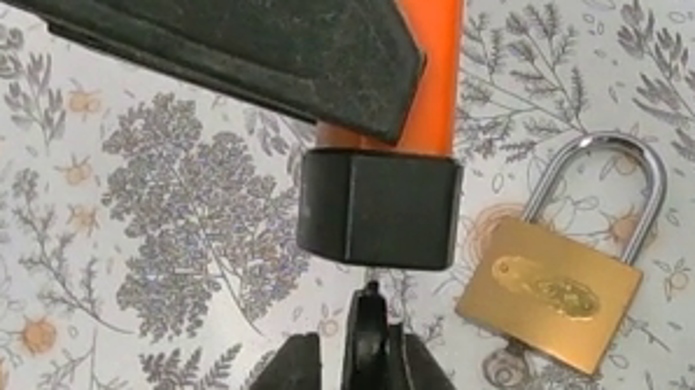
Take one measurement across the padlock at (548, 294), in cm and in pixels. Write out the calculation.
Real size ≈ 12.8 cm
Opposite edges: (505, 387), (624, 133)
Size in the image = √((624 − 505)² + (387 − 133)²) = 280 px
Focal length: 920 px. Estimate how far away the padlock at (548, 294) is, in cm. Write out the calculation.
Depth = focal length × real size / size in the image = 920 × 12.8 / 280 = 42.1 cm
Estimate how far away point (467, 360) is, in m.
0.410
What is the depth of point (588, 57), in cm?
44.7
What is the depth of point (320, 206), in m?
0.131
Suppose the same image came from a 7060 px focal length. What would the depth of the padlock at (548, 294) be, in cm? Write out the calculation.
Depth = focal length × real size / size in the image = 7060 × 12.8 / 280 = 322.7 cm
